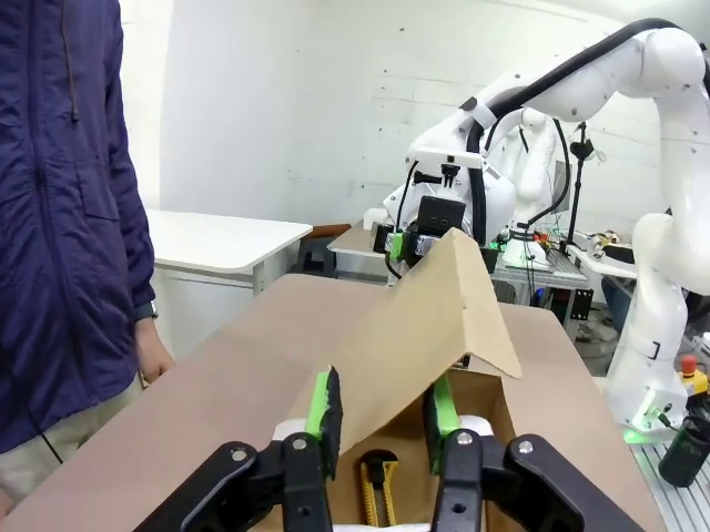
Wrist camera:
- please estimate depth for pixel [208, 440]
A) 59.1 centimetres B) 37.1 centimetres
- B) 37.1 centimetres
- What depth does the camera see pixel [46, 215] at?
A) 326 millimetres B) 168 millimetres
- A) 326 millimetres
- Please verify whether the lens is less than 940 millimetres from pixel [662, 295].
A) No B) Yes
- B) Yes
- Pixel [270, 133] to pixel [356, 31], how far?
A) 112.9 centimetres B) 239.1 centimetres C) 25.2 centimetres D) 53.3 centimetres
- A) 112.9 centimetres
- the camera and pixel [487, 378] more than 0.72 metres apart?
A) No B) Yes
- A) No
